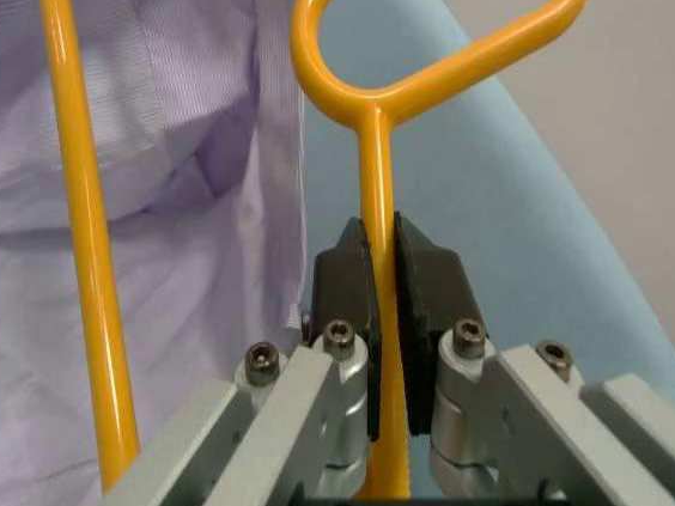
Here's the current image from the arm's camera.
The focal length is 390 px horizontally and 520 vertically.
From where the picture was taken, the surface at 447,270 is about 0.110 m away.
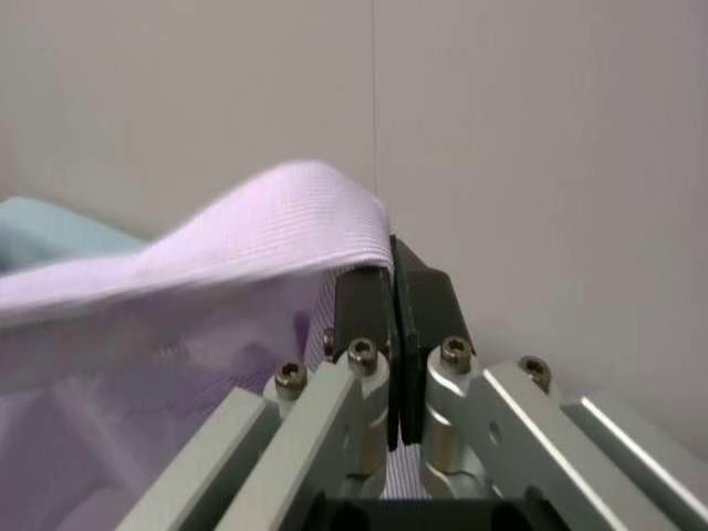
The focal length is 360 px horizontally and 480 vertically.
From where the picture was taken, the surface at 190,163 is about 0.766 m away.
